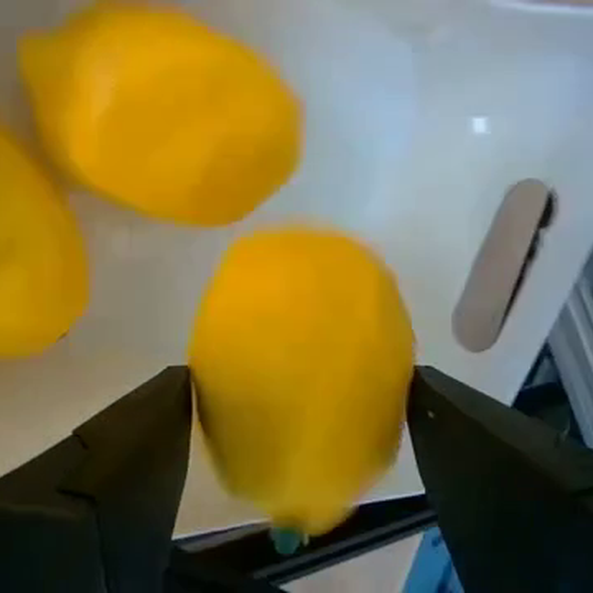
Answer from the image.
Q: If the white shallow plastic tray at pixel (518, 99) stays put, which way does the yellow oval lemon go to reach it, right or left?
A: right
Q: If the robot picked up the white shallow plastic tray at pixel (518, 99), which way would it have to carry it in the image to reach the yellow oval lemon, down or up?
A: down
Q: Does the yellow oval lemon have a width larger than 60 mm? Write 1 for yes and 0 for no.
A: 0
Q: which direction in depth does the yellow oval lemon travel to get to the white shallow plastic tray at pixel (518, 99): farther from the camera or closer to it?
A: farther
